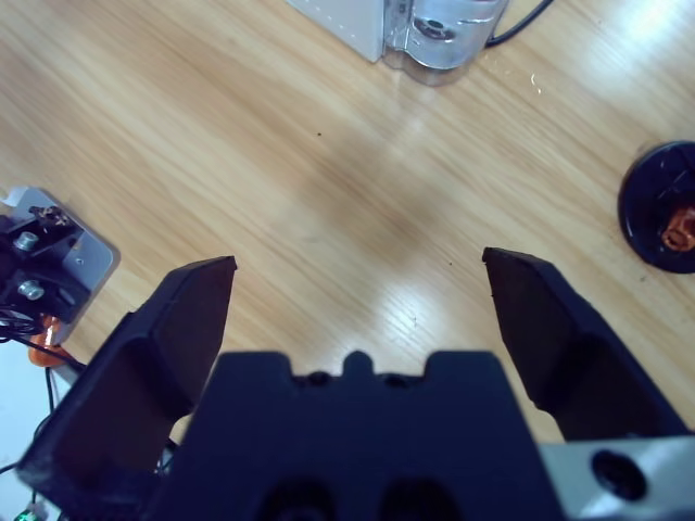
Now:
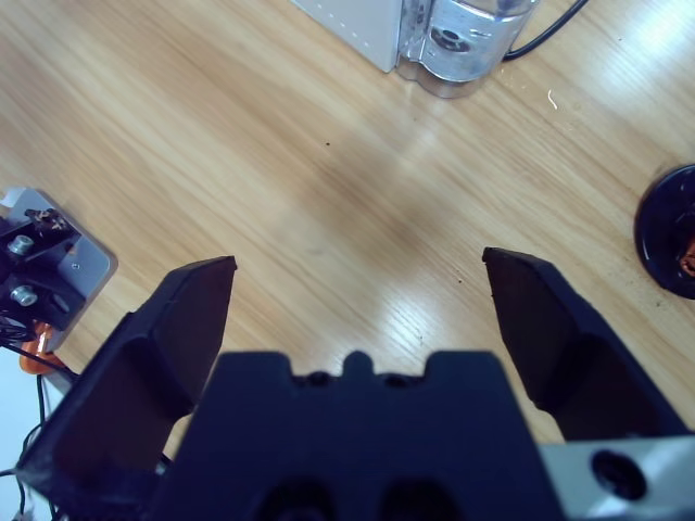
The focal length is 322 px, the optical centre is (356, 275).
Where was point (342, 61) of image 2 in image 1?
[331, 53]
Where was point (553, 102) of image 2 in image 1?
[536, 86]
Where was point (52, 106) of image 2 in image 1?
[50, 107]
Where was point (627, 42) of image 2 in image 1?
[606, 25]
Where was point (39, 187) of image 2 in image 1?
[41, 185]
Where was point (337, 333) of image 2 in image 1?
[335, 318]
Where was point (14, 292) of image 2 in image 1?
[22, 287]
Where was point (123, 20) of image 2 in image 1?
[116, 19]
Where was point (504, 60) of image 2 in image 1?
[487, 46]
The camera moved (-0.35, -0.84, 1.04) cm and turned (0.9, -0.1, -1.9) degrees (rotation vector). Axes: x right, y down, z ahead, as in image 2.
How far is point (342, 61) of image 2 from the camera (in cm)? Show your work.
In image 1: (331, 53)
Lens distortion: small
Without the rotation = (331, 53) rotated by (-0.9, 0.1, 1.9) degrees = (339, 60)
Disparity in x = 339 - 342 = -3 px, too small to triangulate
Depth by eye: about 27.1 cm
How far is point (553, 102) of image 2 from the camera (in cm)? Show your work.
In image 1: (536, 86)
Lens distortion: small
Without the rotation = (536, 86) rotated by (-0.9, 0.1, 1.9) degrees = (541, 99)
Disparity in x = 541 - 553 = -12 px
Pixels from centre = 541 - 356 = 185 px
Depth = (focal length * move right - pixels from centre * move ahead) / disparity = (322 * (-0.35) - 185 * 1.04) / (-12) = (-112.7 - 192.4) / (-12) = -305.1 / (-12) = 25.4 cm
